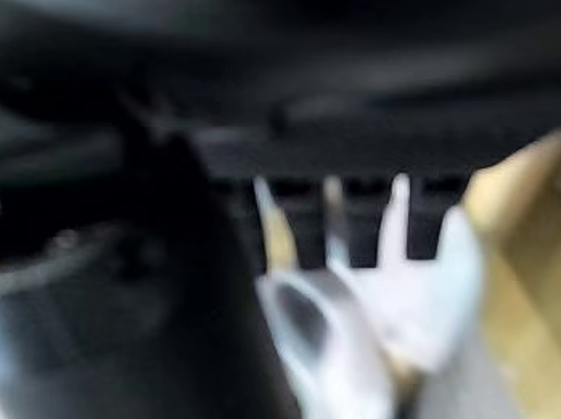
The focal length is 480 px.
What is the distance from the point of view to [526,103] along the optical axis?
0.05 m

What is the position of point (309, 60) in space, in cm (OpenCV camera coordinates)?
(0.3, -1.5, 5.1)

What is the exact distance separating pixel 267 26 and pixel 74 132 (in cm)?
2.3

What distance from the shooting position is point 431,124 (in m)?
0.06

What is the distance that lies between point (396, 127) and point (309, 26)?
18 millimetres

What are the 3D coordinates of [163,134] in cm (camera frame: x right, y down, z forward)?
(-1.3, -0.8, 6.1)

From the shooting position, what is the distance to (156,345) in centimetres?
5.7

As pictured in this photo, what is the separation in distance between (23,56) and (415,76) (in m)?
0.04

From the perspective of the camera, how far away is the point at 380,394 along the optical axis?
28.9cm

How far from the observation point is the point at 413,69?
0.05 metres

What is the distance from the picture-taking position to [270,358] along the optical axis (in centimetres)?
6.8

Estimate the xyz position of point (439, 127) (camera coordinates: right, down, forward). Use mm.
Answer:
(20, -10, 59)

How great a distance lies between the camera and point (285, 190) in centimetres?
14.0

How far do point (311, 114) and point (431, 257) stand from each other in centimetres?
13.1

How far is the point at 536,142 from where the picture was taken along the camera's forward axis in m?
0.06

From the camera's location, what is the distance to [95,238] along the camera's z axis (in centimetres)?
5.4

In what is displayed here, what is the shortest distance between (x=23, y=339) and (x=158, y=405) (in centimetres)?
1.6

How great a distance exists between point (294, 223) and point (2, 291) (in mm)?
106
